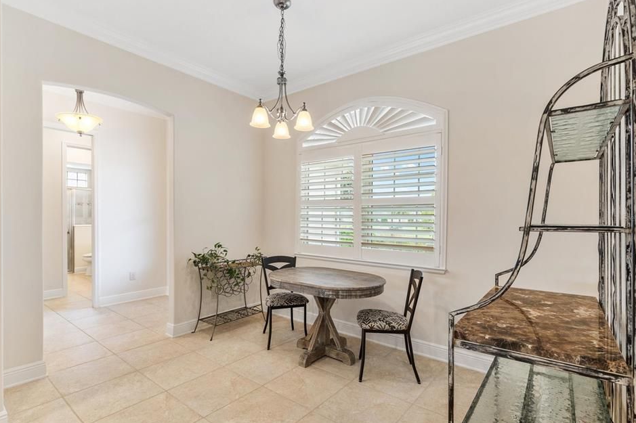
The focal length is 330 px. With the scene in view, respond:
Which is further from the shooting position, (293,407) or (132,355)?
(132,355)

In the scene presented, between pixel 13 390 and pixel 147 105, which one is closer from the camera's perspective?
pixel 13 390

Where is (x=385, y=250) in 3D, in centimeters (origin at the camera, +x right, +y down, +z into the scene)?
(71, 42, 349)

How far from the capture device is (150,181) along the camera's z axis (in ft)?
17.7

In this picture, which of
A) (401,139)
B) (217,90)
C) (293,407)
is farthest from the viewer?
(217,90)

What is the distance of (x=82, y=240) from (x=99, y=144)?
3.70 meters

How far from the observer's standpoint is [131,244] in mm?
5156

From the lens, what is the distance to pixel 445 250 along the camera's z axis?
308 cm

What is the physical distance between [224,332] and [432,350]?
225 centimetres

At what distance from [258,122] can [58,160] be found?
4535mm

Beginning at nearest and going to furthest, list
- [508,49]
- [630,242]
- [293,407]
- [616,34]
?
1. [630,242]
2. [616,34]
3. [293,407]
4. [508,49]

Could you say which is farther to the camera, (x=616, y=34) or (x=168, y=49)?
(x=168, y=49)

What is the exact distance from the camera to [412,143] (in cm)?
332

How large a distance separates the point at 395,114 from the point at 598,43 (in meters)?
1.61

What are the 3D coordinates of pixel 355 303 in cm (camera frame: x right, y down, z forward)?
(43, 103, 370)

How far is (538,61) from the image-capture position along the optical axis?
8.82 ft

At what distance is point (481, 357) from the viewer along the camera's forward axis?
289cm

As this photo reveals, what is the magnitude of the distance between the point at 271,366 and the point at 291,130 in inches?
112

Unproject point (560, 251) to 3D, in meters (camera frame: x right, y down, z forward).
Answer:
(1.87, 0.31, 2.57)

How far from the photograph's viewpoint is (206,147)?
4016mm

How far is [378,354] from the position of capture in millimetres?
3226

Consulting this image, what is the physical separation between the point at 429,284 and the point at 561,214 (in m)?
1.21

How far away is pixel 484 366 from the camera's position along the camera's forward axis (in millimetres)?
2868
